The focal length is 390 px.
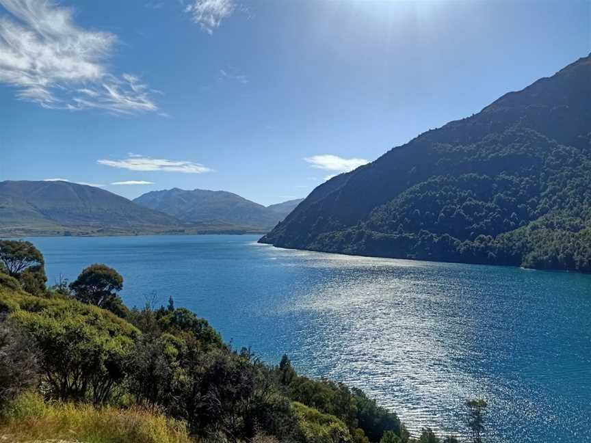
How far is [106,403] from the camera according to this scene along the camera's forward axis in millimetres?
17906

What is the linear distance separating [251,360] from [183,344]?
16058mm

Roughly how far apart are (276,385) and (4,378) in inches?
693

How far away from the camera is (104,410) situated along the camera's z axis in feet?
40.1

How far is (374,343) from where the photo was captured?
208 feet

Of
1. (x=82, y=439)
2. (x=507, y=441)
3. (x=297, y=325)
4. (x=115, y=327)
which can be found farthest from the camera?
(x=297, y=325)

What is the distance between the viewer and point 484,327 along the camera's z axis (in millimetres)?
70625

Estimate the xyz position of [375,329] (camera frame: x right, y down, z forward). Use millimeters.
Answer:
(14682, 19805, 71000)

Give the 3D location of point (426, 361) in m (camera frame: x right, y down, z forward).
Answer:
(18.58, 19.84, 55.12)

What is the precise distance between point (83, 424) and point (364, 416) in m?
33.9

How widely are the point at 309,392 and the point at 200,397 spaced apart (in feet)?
79.2

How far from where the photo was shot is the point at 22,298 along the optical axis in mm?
38719

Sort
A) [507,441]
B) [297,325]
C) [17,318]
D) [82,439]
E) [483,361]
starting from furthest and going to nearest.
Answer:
[297,325]
[483,361]
[507,441]
[17,318]
[82,439]

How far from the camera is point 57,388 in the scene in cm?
1686

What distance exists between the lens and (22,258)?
70438mm

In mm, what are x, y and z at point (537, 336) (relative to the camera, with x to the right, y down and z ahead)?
(40748, 19368, 65312)

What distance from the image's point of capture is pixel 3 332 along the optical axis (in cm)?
1112

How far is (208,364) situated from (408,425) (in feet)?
90.9

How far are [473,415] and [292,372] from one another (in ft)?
62.0

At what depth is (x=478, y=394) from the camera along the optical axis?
147 feet

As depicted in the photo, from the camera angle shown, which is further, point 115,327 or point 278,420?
point 115,327

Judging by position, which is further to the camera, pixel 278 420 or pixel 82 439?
pixel 278 420

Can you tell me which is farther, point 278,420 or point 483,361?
point 483,361
